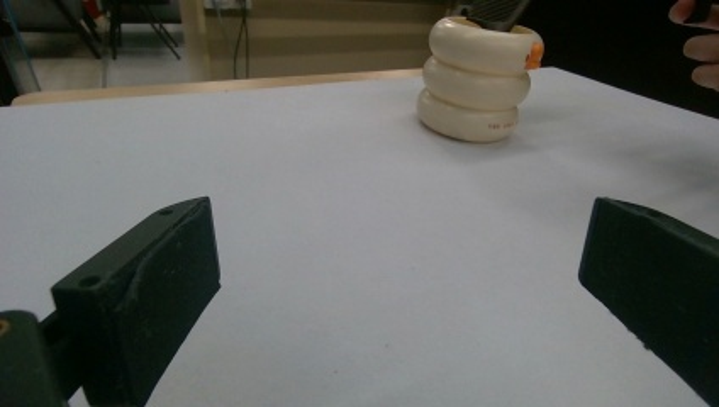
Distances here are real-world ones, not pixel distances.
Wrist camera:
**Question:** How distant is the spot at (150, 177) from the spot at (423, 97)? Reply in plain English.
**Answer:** approx 25.3cm

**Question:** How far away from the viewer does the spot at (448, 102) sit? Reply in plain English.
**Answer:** Somewhere near 34.5cm.

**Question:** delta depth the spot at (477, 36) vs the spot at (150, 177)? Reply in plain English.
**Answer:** Around 5.5cm, I think.

